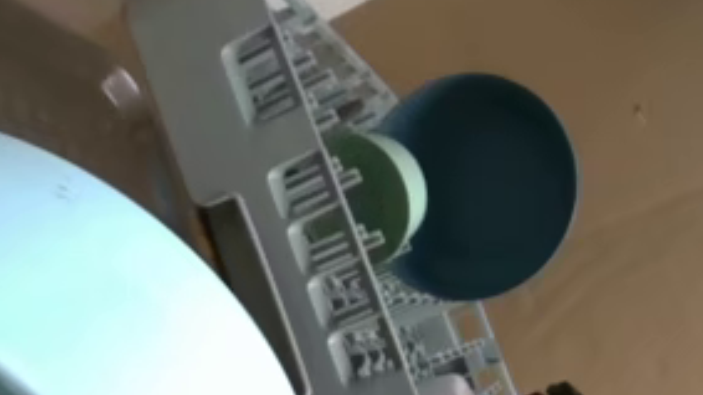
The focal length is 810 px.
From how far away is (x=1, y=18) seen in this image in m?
0.42

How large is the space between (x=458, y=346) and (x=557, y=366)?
0.562ft

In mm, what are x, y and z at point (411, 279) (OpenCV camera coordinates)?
(54, 77, 748)

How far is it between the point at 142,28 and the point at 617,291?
69.4 centimetres

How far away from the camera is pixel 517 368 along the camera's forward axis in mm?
1053

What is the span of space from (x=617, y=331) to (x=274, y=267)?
24.69 inches

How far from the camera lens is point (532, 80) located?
1.08 m

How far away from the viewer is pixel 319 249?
54.4 centimetres

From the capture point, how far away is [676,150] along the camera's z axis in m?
1.02

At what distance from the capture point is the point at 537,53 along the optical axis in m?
1.08

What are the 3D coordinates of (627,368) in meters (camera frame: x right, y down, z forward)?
(0.347, 0.218, 1.017)

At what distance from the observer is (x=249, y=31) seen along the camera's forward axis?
574 millimetres

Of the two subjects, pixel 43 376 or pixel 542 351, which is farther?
pixel 542 351

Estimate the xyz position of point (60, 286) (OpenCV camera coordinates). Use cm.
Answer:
(-2.4, 0.7, 6.6)

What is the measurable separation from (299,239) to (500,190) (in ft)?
0.85

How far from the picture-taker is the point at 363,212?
66.9 cm

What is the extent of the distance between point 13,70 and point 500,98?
0.42 meters

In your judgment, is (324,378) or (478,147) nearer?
(324,378)

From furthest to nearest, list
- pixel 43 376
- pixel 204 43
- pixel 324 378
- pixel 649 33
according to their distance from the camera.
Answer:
1. pixel 649 33
2. pixel 204 43
3. pixel 324 378
4. pixel 43 376

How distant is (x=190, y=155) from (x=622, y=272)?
656 mm

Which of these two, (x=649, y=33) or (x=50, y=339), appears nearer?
(x=50, y=339)

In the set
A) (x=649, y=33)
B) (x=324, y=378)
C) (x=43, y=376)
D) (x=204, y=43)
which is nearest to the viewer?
(x=43, y=376)

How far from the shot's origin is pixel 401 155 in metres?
0.68
